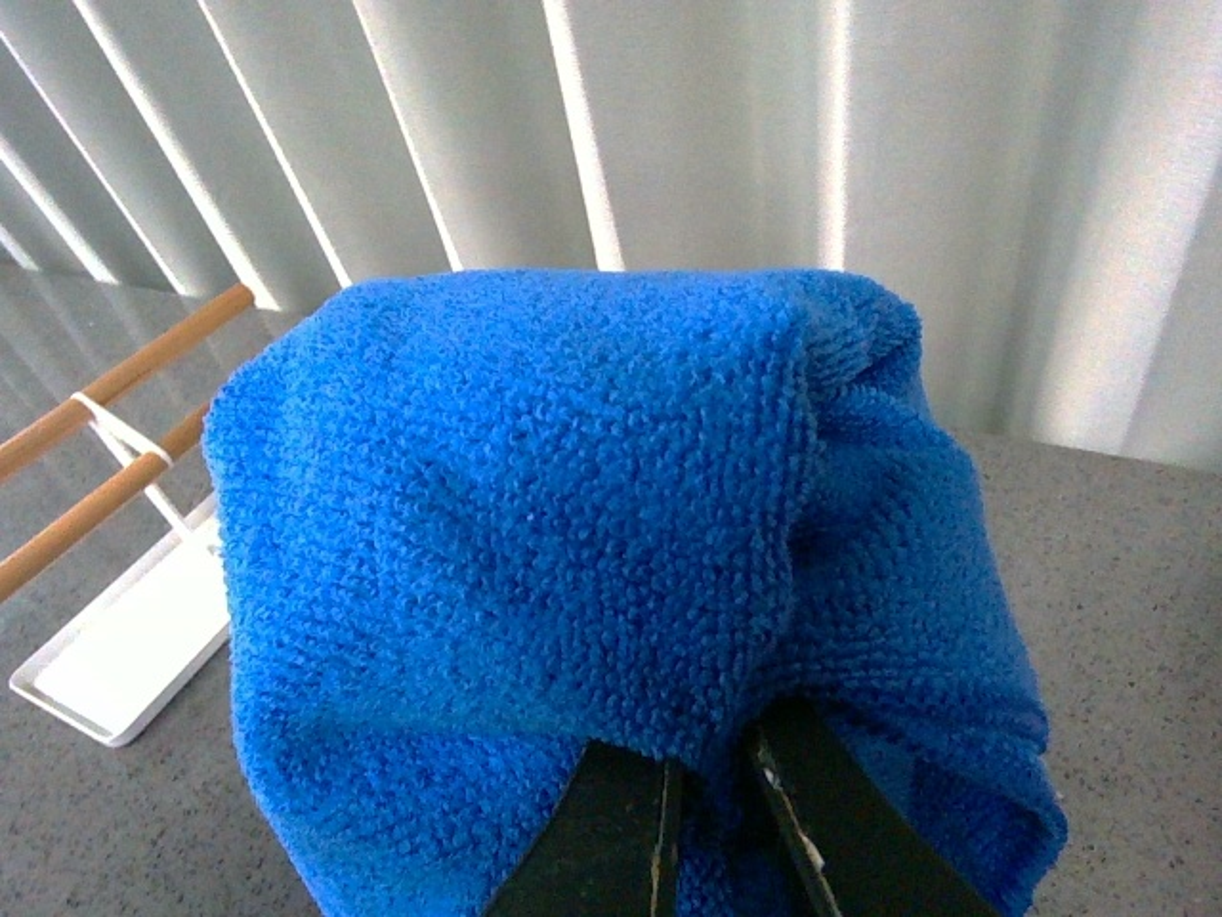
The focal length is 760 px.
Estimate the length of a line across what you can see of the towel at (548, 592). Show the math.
Real size ≈ 9.3 cm
Edge pixels: (230, 595), (1002, 590)
Size in pixels = √((1002 − 230)² + (595 − 590)²) = 772 px
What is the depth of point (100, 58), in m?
0.639
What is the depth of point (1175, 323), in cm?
36.6
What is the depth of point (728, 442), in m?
0.073
